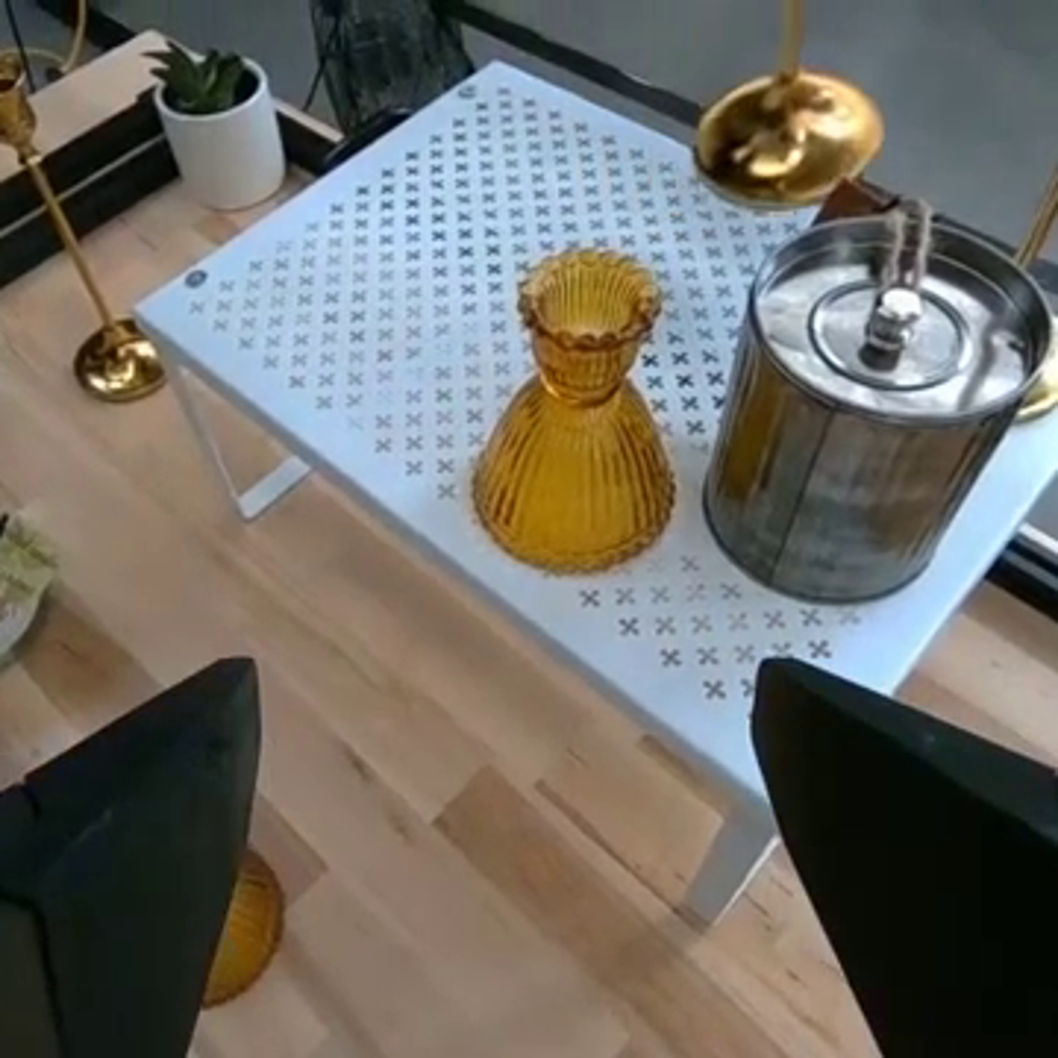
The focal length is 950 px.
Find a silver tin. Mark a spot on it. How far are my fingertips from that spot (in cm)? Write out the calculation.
Where the fingertips would meet: at (525, 694), depth ≈ 10.9 cm
Silver tin: at (883, 377), depth ≈ 24.5 cm
Ahead = object depth − fingertip depth = 24.5 − 10.9 = 13.6 cm
Right of the fingertips ≈ 10.6 cm
Down from the fingertips ≈ -5.9 cm
Straight-line distance = √(ahead² + right² + down²) = √(13.6² + 10.6² + (-5.9)²) = 18.2 cm
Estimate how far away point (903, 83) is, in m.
2.139
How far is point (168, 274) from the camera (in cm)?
65.2
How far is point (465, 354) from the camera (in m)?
0.371
